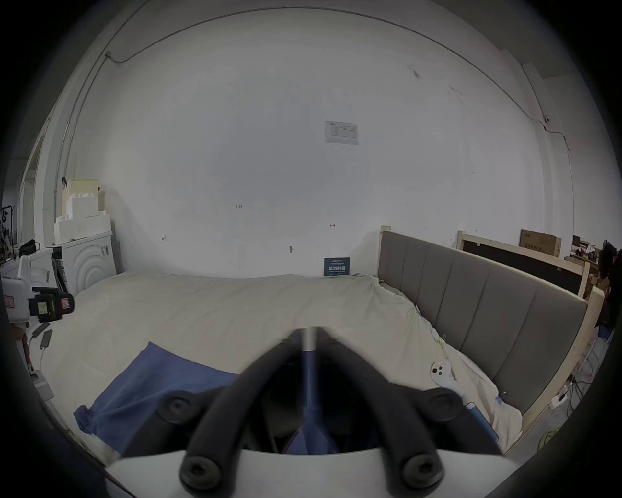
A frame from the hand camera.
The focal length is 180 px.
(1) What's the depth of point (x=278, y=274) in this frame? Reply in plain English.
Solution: 122.1 cm.
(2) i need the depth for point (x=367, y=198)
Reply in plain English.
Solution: Its depth is about 116.7 cm.
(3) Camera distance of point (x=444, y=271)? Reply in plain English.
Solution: Depth: 53.4 cm.
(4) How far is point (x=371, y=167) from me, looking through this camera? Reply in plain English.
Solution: Maybe 112.7 cm.
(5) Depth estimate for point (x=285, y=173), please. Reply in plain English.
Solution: I'd say 109.7 cm.
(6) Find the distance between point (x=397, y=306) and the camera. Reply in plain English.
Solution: Its depth is about 70.8 cm.
